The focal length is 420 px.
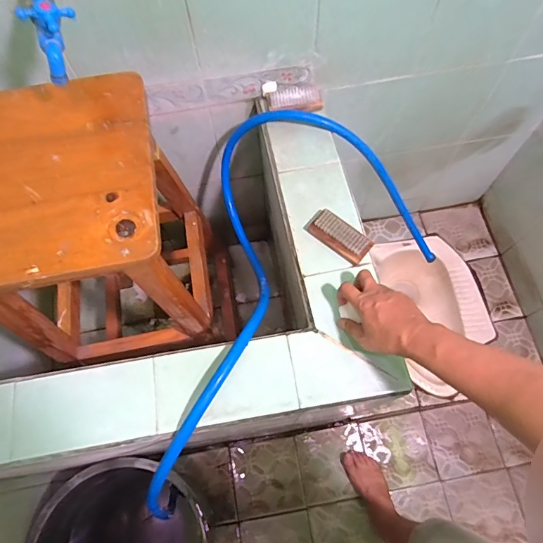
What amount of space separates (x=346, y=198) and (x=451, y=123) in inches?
19.38

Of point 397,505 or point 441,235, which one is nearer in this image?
point 397,505

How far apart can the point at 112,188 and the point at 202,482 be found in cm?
109.8

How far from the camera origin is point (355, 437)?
1314 millimetres

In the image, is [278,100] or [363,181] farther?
[363,181]

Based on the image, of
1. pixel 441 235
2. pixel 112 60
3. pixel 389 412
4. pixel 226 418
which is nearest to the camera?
pixel 226 418

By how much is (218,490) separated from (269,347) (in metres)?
0.85

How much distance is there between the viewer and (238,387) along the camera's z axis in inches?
23.83

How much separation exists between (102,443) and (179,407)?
0.11 m

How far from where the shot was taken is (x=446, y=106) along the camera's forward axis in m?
0.96

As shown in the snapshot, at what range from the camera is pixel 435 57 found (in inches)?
32.32

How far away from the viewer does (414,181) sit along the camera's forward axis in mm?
1389

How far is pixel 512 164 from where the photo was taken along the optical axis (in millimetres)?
1177

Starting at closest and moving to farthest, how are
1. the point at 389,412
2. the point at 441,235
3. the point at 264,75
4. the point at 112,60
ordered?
1. the point at 112,60
2. the point at 264,75
3. the point at 389,412
4. the point at 441,235

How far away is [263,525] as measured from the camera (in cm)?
124.1

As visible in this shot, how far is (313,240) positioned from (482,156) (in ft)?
2.60

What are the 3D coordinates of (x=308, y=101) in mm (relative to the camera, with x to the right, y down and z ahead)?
(70, -320, 786)

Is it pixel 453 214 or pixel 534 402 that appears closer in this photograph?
pixel 534 402

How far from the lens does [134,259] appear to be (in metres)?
0.47

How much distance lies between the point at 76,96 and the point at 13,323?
333 mm

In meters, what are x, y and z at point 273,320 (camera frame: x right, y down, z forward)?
(0.008, 0.154, 1.312)

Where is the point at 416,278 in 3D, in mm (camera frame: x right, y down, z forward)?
(493, 25, 1422)

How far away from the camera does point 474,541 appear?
63.2cm
